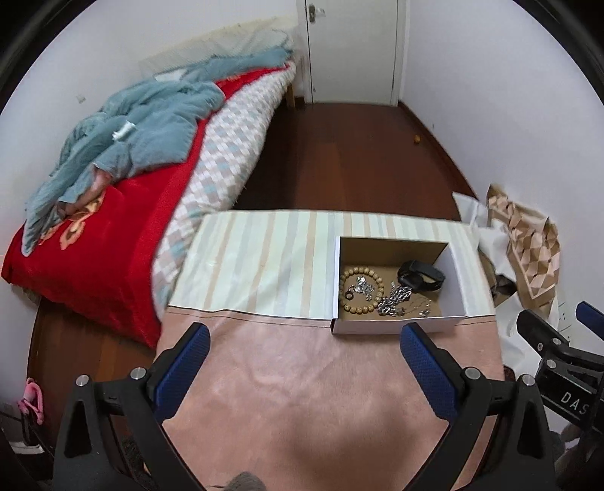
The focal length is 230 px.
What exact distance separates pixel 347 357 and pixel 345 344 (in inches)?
0.78

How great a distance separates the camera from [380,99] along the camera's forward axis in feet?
6.057

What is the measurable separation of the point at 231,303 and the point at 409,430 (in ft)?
1.083

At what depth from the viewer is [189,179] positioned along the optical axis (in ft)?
1.631

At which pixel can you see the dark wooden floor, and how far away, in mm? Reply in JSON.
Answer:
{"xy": [340, 151], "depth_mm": 1357}

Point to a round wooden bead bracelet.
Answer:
(361,290)

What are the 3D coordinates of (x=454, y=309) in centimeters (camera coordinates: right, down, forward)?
(21.5, 7.6, 27.3)

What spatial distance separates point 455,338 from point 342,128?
1.681 metres

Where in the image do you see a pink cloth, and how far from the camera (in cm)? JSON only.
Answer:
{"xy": [310, 397], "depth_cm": 26.8}

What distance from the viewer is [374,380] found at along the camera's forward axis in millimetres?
274

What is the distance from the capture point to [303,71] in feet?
5.412

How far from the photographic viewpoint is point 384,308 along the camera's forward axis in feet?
1.068

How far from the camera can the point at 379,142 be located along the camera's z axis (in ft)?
4.658

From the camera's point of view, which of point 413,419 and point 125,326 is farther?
point 125,326

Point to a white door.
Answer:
(351, 49)

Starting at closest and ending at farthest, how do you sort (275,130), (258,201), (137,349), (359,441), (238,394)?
1. (359,441)
2. (238,394)
3. (137,349)
4. (258,201)
5. (275,130)

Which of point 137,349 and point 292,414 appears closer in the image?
point 292,414

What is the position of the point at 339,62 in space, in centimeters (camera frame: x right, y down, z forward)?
(33.0, -177.8, 155.1)

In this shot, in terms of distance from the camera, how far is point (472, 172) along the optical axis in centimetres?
98.9

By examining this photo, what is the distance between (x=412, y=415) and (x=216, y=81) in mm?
1919

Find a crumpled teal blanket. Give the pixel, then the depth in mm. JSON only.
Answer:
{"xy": [151, 125], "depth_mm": 521}

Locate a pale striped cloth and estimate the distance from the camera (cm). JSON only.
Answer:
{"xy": [264, 261], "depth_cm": 39.1}

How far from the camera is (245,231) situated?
0.430 metres
